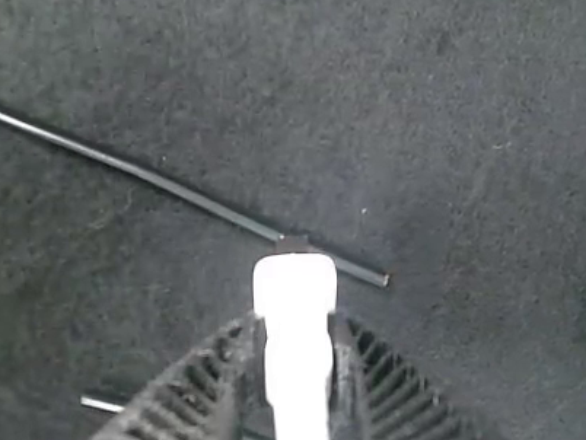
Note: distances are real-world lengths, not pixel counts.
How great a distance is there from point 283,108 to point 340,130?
15 mm

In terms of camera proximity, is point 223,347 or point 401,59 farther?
point 401,59

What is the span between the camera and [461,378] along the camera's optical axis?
0.172 m

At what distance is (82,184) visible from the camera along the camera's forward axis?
0.170 meters

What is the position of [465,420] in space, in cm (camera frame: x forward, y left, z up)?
(9.7, -2.6, -3.0)

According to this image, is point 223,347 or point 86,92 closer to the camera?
point 223,347

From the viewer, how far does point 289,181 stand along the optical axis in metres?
0.169

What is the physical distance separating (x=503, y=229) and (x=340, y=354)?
71 millimetres

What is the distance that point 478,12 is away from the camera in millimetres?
166

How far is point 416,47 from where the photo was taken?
167mm

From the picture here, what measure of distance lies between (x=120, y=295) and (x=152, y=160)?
3.5 cm

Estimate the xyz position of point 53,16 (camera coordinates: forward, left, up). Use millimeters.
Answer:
(167, 58, 49)

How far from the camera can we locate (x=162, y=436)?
3.72 inches

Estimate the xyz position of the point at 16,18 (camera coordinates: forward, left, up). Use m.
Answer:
(0.167, 0.066, 0.048)

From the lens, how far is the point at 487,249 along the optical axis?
0.558 feet

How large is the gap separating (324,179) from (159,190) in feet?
0.136

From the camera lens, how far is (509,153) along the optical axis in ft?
0.552

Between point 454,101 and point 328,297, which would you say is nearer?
point 328,297

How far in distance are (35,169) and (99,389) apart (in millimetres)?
58

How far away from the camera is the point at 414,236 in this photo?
0.170m
